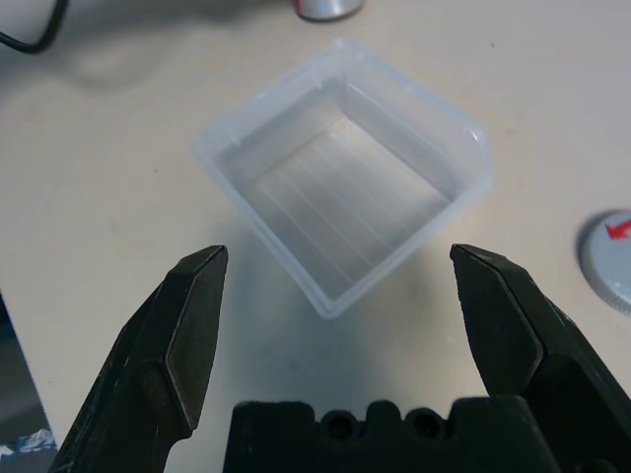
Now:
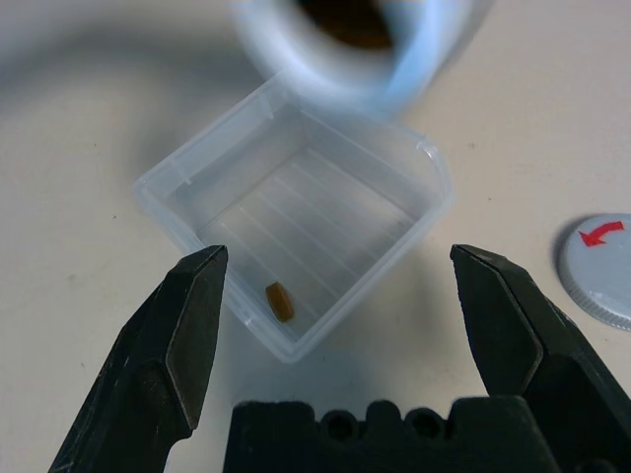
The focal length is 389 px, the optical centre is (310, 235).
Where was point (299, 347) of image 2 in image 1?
[336, 306]
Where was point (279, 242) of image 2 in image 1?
[317, 209]
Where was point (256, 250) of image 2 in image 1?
[295, 215]
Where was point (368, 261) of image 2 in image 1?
[402, 235]
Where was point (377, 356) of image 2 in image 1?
[405, 322]
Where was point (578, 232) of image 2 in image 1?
[604, 224]
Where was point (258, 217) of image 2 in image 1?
[297, 183]
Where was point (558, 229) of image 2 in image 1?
[584, 220]
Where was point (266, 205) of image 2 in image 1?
[305, 172]
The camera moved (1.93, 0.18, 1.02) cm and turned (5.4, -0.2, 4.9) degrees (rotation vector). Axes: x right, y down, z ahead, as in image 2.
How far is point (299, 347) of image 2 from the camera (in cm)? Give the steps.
In image 1: (336, 306)
Lens distortion: small
Corrected for the turn = (336, 306) rotated by (-5.4, 0.2, -4.9) degrees = (346, 342)
Parallax in x = 346 - 299 = 47 px
Pixels from centre = 346 - 310 = 36 px
Depth = (focal length × move right - pixels from centre × move ahead) / parallax = (389 × 1.93 - 36 × 1.02) / 47 = (750.77 - 36.72) / 47 = 714.05 / 47 = 15.2 cm
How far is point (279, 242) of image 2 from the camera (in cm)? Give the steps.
In image 1: (317, 209)
Lens distortion: small
Corrected for the turn = (317, 209) rotated by (-5.4, 0.2, -4.9) degrees = (318, 245)
Parallax in x = 318 - 279 = 39 px
Pixels from centre = 318 - 310 = 8 px
Depth = (focal length × move right - pixels from centre × move ahead) / parallax = (389 × 1.93 - 8 × 1.02) / 39 = (750.77 - 8.16) / 39 = 742.61 / 39 = 19.0 cm
